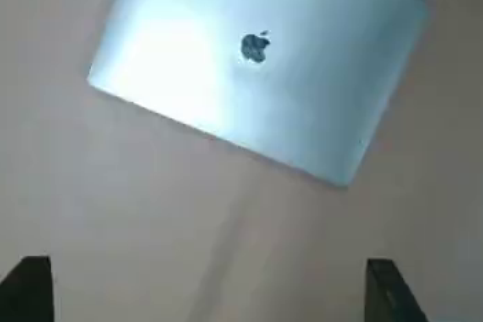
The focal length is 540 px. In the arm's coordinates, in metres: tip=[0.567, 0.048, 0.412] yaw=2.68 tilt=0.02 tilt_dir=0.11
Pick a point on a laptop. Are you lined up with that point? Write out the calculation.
Laptop: pixel (252, 40)
Spot straight below the gripper: (244, 87)
Offset right in the picture ≈ 0.009 m
Offset up in the picture ≈ 0.050 m
Picture right, in the arm's axes = (cos(yaw), sin(yaw)) = (cos(2.68), sin(2.68)) = (-0.895, 0.445)
Picture up, in the arm's axes = (-sin(yaw), cos(yaw)) = (-0.445, -0.895)
Move = offset right * picture right + offset up * picture up = 0.009 * (-0.895, 0.445) + 0.050 * (-0.445, -0.895) = (-0.030, -0.041) m
Goal = tip + move = (0.567, 0.048) + (-0.030, -0.041) = (0.537, 0.007) m
Length of the move = sqrt((-0.030)^2 + (-0.041)^2) = 0.051 m
Lined up (within 0.02 m)? 0.051 >= 0.02, so no
